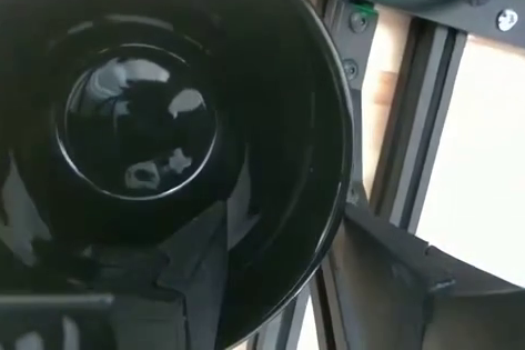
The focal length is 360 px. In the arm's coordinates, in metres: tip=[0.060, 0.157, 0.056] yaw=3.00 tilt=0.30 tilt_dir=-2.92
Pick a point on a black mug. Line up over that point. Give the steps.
Black mug: at (123, 129)
Where the gripper would land: (280, 212)
Offset right in the image ~ -0.046 m
Offset up in the image ~ 0.018 m
Image right, in the arm's axes = (cos(yaw), sin(yaw)) = (cos(3.00), sin(3.00)) = (-0.990, 0.141)
Image up, in the arm's axes = (-sin(yaw), cos(yaw)) = (-0.141, -0.990)
Move = offset right * image right + offset up * image up = -0.046 * (-0.990, 0.141) + 0.018 * (-0.141, -0.990) = (0.043, -0.024) m
New position = tip + move = (0.060, 0.157) + (0.043, -0.024) = (0.103, 0.133) m
Length of the move = sqrt(0.043**2 + (-0.024)**2) = 0.049 m
Already lined up (within 0.02 m)? 0.049 >= 0.02, so no
